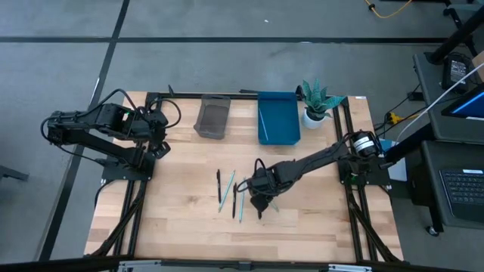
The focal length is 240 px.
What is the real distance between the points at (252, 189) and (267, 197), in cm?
13.1
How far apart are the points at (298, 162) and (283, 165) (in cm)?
4.7
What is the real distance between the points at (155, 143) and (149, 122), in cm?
15.1
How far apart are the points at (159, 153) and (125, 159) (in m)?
0.228
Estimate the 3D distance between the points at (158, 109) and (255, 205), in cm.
46.6
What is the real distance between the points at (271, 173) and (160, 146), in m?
0.363
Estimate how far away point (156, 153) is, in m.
0.748
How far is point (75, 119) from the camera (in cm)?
63.4
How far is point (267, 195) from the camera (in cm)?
88.7
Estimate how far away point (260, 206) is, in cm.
85.9
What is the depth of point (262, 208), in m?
0.859
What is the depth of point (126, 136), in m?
0.620
